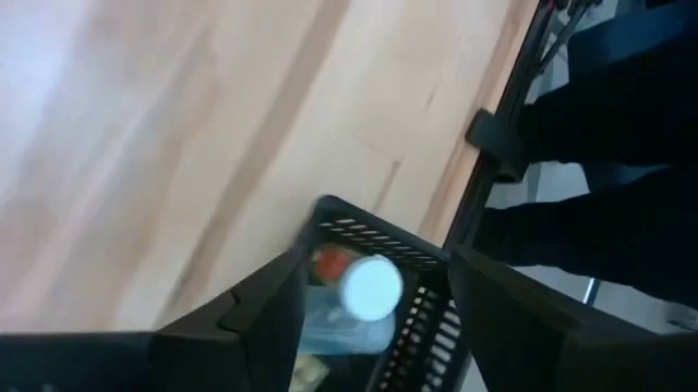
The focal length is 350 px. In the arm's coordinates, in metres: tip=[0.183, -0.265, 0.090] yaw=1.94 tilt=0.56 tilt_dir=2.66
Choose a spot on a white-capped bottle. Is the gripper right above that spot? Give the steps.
White-capped bottle: at (371, 289)
Where the gripper would land: (293, 234)
Gap right in the picture ~ 0.019 m
Gap up in the picture ~ -0.020 m
Picture right, in the arm's axes = (cos(yaw), sin(yaw)) = (cos(1.94), sin(1.94)) = (-0.361, 0.933)
Picture up, in the arm's axes = (-sin(yaw), cos(yaw)) = (-0.933, -0.361)
Move = gap right * picture right + gap up * picture up = 0.019 * (-0.361, 0.933) + (-0.020) * (-0.933, -0.361) = (0.012, 0.025) m
New position = tip + move = (0.183, -0.265) + (0.012, 0.025) = (0.195, -0.240) m
Distance to move = sqrt(0.012**2 + 0.025**2) = 0.028 m
Lined up (within 0.02 m)? 0.028 >= 0.02, so no
